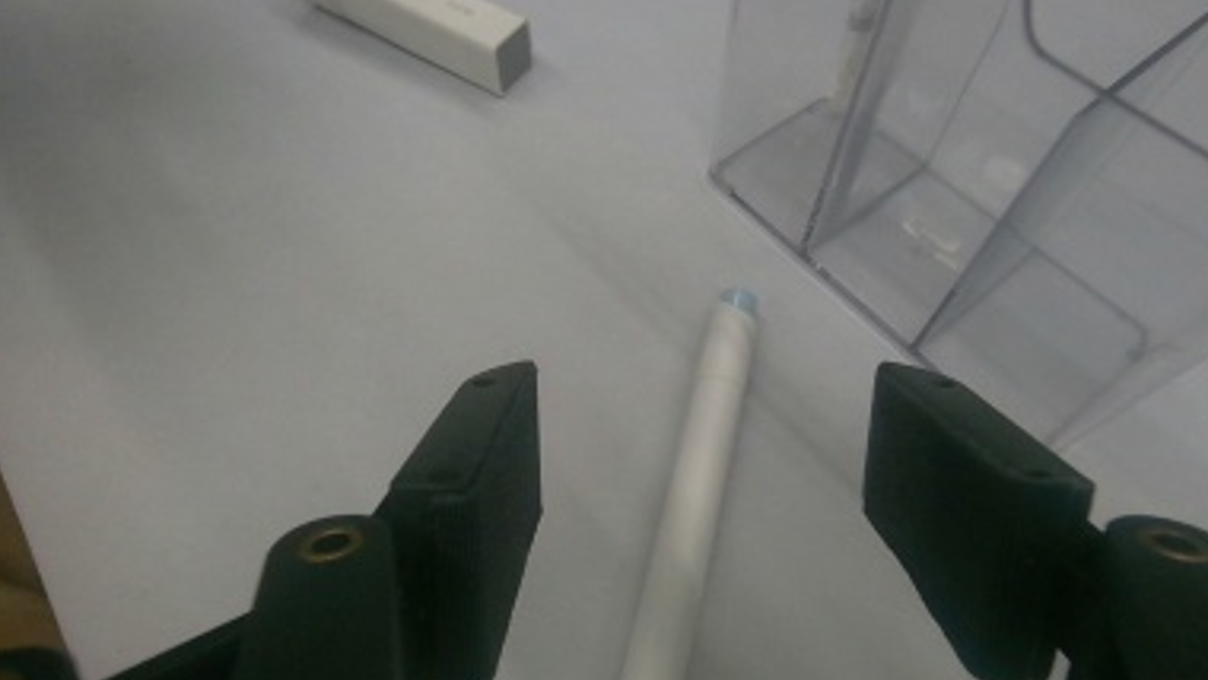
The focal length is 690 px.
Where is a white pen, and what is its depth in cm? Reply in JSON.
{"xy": [659, 675], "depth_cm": 14.0}
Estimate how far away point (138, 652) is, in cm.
14.7
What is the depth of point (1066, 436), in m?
0.165
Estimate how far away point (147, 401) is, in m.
0.175
